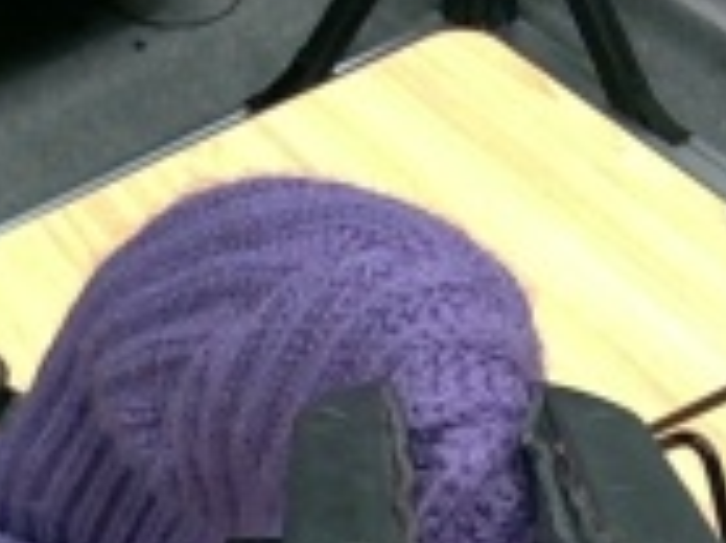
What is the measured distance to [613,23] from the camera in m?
1.44

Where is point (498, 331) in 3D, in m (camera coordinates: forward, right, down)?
(0.133, 0.016, 0.007)

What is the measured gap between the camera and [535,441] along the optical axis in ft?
0.36

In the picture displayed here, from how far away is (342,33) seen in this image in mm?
1505

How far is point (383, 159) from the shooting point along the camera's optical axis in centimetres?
55.1

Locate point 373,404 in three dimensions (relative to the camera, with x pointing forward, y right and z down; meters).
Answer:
(0.109, 0.001, 0.013)

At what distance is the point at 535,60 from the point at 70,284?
1.23m

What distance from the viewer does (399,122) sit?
56.9 centimetres

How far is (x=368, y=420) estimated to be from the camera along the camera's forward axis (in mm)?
104

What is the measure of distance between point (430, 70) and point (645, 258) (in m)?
0.17

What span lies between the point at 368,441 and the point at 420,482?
1.0cm

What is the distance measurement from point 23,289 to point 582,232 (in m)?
0.25

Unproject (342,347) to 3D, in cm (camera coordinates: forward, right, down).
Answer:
(13.3, -0.2, 0.9)

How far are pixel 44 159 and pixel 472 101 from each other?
108.3cm

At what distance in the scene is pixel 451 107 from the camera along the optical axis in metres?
0.58

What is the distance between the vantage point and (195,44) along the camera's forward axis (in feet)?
5.64

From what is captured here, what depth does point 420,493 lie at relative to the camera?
10.4 cm
